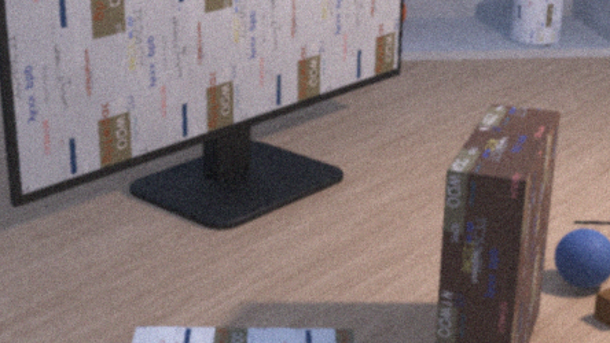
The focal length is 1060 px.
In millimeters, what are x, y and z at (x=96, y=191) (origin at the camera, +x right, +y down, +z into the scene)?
(-245, 23, 1240)

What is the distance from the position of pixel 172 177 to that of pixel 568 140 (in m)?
0.532

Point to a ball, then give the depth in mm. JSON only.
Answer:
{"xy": [584, 258], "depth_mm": 1007}

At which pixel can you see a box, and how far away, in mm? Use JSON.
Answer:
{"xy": [493, 254], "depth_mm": 797}

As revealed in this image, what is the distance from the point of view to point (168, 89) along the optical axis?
1.131m

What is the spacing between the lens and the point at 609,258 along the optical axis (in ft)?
3.318

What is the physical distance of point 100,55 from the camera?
1.050 metres

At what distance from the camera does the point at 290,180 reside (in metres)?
1.253

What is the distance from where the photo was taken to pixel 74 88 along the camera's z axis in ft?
3.399

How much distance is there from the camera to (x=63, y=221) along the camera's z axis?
116.0 centimetres

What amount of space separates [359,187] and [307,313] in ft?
1.012

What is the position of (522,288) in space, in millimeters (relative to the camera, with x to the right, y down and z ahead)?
(169, 91, 839)

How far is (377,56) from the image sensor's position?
139.7 centimetres

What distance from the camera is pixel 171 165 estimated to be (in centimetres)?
132.0
